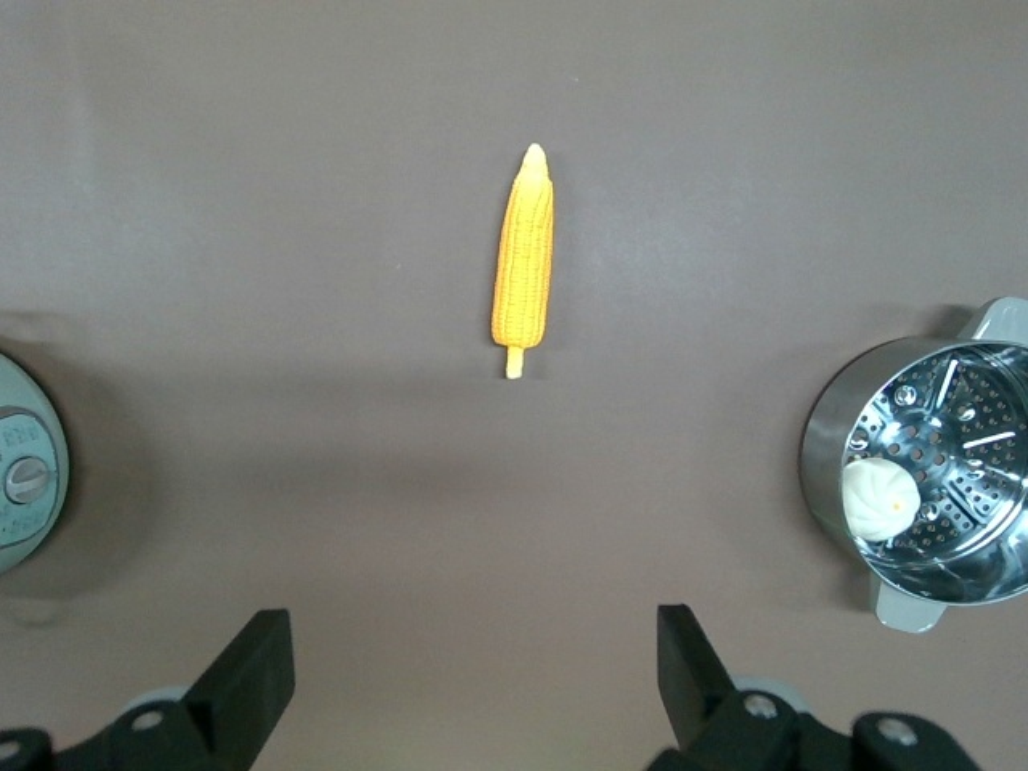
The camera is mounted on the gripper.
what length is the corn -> 8.2 inches
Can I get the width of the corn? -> 1.9 inches
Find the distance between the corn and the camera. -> 21.7 inches
